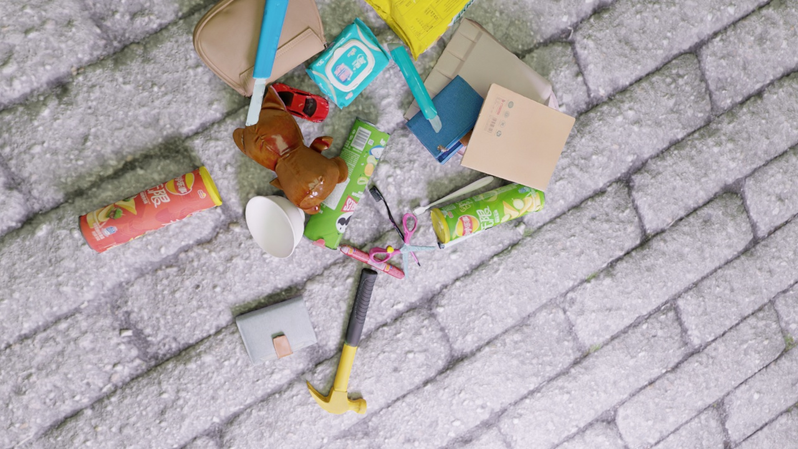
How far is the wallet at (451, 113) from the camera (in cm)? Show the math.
Endpoints: (422, 144), (478, 93)
Actual span ≈ 13.5 cm
Apparent span = √((478 - 422)² + (144 - 93)²) = 76 px
Focal length ≈ 570 px
Depth = focal length · actual span / apparent span = 570 · 13.5 / 76 = 101.2 cm
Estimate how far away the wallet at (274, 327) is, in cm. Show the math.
Endpoints: (243, 342), (310, 319)
Actual span ≈ 13.3 cm
Apparent span = √((310 - 243)² + (342 - 319)²) = 71 px
Depth = focal length · actual span / apparent span = 570 · 13.3 / 71 = 106.8 cm
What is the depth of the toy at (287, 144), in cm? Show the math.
Endpoints: (235, 129), (321, 203)
Actual span ≈ 19.0 cm
Apparent span = √((321 - 235)² + (203 - 129)²) = 113 px
Depth = focal length · actual span / apparent span = 570 · 19.0 / 113 = 95.8 cm
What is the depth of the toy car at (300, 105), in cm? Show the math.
Endpoints: (271, 86), (328, 105)
Actual span ≈ 10.5 cm
Apparent span = √((328 - 271)² + (105 - 86)²) = 60 px
Depth = focal length · actual span / apparent span = 570 · 10.5 / 60 = 99.8 cm
